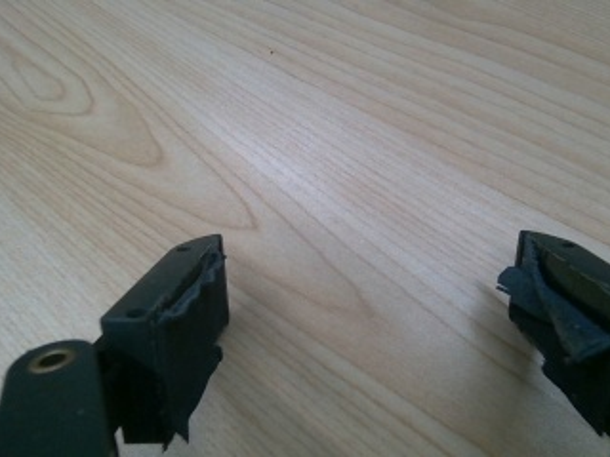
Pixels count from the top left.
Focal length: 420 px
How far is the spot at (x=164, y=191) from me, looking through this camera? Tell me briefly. Looks like 12.7 centimetres.
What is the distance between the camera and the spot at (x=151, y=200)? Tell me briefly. Approximately 12.5 centimetres.
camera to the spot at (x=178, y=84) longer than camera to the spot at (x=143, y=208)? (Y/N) Y
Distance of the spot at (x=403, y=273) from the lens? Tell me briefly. 10.9 centimetres or so.
